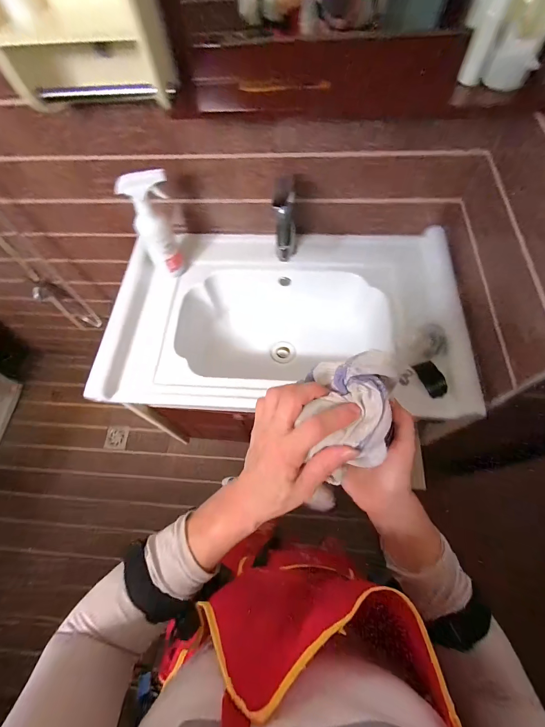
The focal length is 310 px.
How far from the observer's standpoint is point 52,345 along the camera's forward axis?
5.125 ft

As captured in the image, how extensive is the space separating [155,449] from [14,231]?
3.256ft

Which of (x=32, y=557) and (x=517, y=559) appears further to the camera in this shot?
(x=32, y=557)

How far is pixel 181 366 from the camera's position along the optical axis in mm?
648

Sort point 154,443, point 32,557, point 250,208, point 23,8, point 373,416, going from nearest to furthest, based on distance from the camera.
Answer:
point 373,416
point 23,8
point 250,208
point 32,557
point 154,443

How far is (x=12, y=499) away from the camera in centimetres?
109.8

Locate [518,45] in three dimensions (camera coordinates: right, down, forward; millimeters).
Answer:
(330, -425, 411)

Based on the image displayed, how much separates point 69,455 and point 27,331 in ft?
2.014

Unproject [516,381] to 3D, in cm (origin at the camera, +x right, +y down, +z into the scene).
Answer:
(38.7, 2.9, 48.8)

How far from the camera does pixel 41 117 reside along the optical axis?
1.944 ft

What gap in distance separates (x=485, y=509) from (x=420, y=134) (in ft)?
2.165

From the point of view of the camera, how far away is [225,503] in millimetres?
283

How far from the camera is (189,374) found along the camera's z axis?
2.132 feet

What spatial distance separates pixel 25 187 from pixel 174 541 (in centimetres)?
85.9

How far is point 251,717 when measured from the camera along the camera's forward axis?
18.5 centimetres

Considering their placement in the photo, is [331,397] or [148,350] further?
[148,350]

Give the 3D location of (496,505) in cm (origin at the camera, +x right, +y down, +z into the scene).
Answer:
(37.3, 23.6, 51.2)

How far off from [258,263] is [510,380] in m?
0.573

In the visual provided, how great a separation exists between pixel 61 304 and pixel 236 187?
806 mm

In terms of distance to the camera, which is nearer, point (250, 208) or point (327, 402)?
point (327, 402)

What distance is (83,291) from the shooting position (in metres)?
1.009

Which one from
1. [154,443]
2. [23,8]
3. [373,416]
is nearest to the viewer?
[373,416]

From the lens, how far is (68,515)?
1182 millimetres
